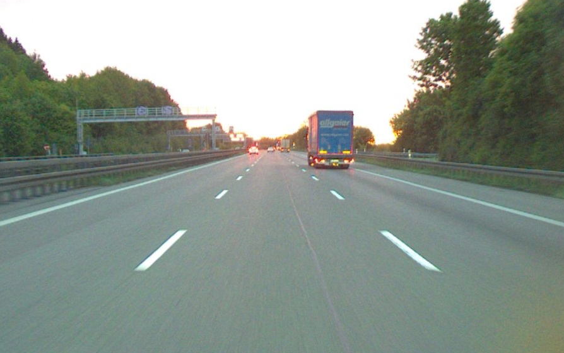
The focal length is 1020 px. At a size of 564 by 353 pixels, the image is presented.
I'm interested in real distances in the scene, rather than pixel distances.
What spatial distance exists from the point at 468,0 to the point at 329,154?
14.4 meters

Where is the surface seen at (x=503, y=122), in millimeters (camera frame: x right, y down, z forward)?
(13075, -3027, 60002)

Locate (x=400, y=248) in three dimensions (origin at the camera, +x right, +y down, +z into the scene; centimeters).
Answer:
(189, 109, 1624)

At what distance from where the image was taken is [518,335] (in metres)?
8.63

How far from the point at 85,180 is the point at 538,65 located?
23295 millimetres

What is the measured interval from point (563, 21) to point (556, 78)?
269cm

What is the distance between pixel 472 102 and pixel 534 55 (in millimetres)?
18441

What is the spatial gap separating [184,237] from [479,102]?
54092 millimetres

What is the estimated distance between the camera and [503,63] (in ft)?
195

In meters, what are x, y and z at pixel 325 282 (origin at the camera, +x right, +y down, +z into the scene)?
(0.52, 1.20, 12.13)

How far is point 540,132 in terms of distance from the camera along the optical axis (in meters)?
51.2

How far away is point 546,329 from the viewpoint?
29.6 ft

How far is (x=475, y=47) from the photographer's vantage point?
231 feet

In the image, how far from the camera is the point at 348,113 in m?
71.5

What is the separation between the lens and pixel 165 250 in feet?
52.9

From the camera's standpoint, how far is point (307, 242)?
682 inches

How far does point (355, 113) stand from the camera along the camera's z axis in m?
71.7
